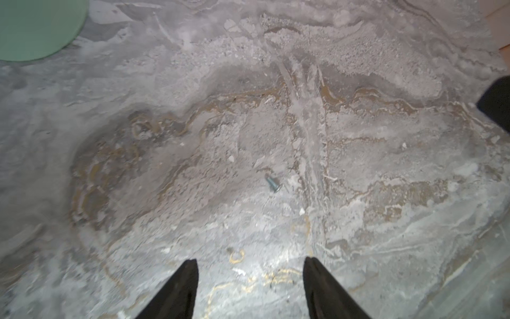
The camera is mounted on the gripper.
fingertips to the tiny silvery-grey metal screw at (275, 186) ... 8.7 centimetres.
